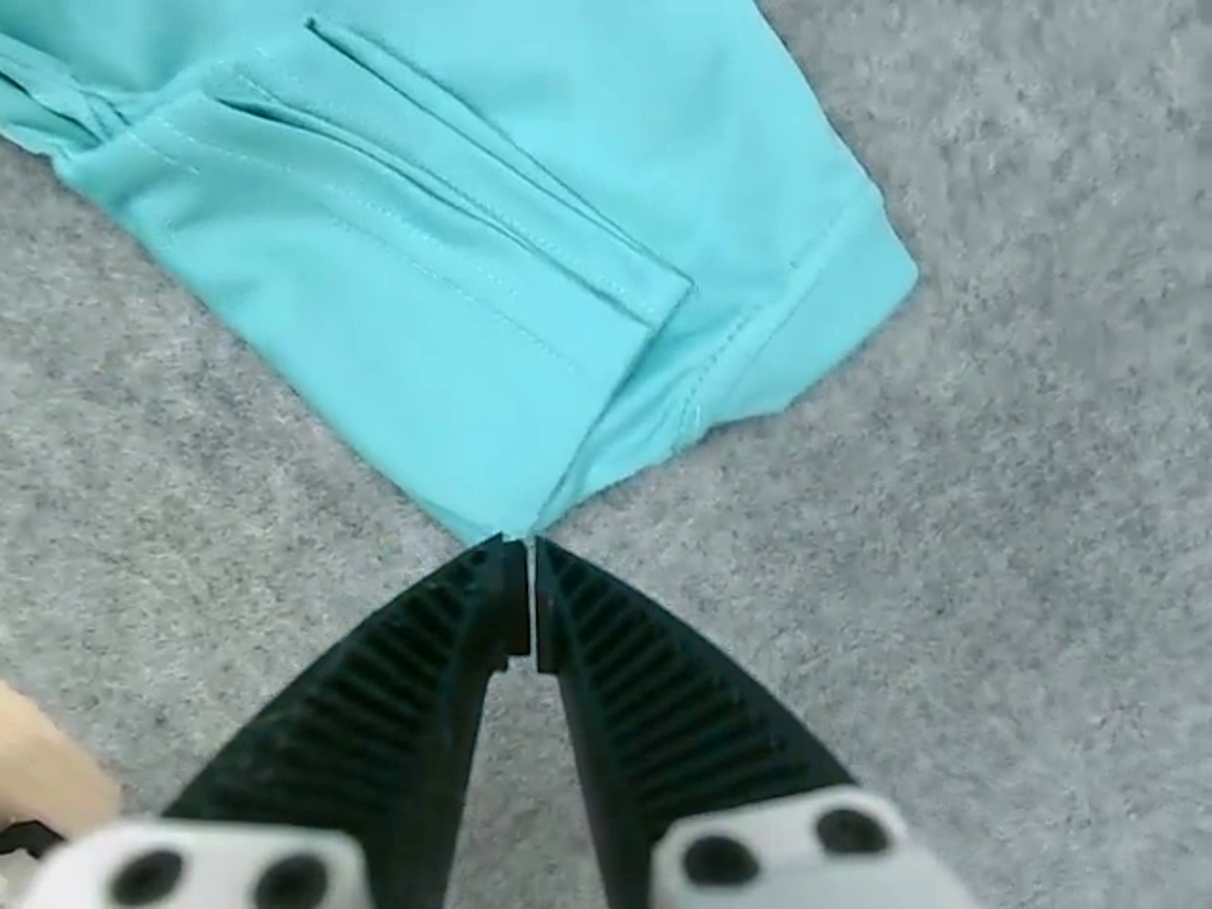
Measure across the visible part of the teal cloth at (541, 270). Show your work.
Physical span ≈ 18.3 cm
Opposite edges: (169, 270), (913, 270)
Span in the image = 913 - 169 = 744 px
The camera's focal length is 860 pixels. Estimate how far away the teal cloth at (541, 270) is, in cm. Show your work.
Depth = focal length · physical span / span in the image = 860 · 18.3 / 744 = 21.2 cm
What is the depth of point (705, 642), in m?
0.109
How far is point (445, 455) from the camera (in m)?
0.226
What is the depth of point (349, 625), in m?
0.243
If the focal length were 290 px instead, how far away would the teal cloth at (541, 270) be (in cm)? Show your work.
Depth = focal length · physical span / span in the image = 290 · 18.3 / 744 = 7.1 cm
